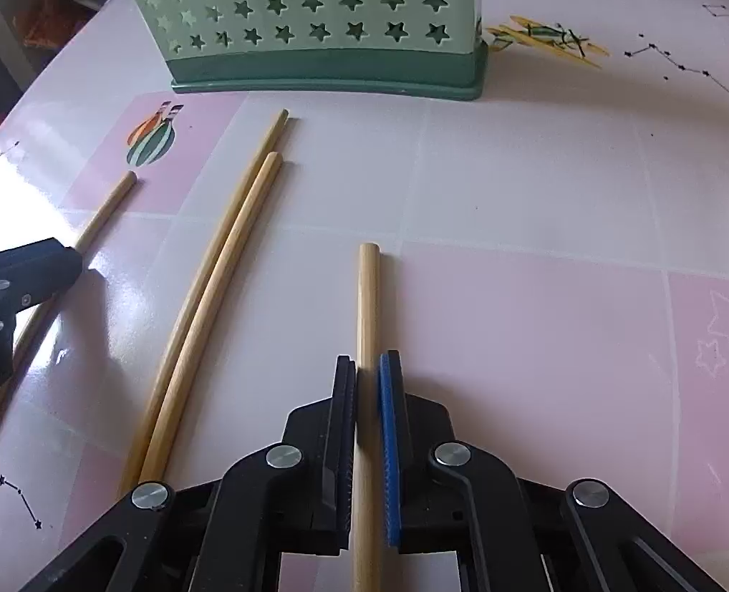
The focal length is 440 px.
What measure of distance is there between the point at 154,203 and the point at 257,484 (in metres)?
0.16

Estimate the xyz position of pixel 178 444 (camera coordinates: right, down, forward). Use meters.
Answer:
(-0.061, 0.050, 0.131)

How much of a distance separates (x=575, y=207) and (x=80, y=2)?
0.97m

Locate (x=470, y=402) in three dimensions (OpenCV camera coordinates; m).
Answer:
(0.031, 0.032, 0.124)

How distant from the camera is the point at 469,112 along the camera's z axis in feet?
0.60

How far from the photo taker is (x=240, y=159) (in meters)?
0.19

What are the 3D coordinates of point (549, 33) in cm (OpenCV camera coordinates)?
(10.9, -15.2, 20.7)

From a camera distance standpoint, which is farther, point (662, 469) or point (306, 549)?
point (662, 469)

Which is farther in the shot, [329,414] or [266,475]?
[329,414]

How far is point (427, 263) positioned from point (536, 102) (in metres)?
0.10

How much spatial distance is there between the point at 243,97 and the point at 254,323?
13.7 centimetres

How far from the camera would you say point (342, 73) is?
196mm

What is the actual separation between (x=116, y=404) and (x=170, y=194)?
0.10 metres

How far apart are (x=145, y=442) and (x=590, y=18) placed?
323mm

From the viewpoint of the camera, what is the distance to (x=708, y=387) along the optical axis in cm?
10.9

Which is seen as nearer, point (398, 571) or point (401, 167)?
point (398, 571)

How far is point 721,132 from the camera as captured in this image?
15.4 cm

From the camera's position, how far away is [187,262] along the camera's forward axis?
166mm

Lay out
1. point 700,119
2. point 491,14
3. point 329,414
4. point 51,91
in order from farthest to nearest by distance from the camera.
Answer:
point 51,91 > point 491,14 > point 700,119 > point 329,414

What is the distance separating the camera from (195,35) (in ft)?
0.63

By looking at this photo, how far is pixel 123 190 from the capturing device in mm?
193

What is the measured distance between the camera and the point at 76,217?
0.19 metres

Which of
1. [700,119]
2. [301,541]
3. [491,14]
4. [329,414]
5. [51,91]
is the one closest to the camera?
[301,541]
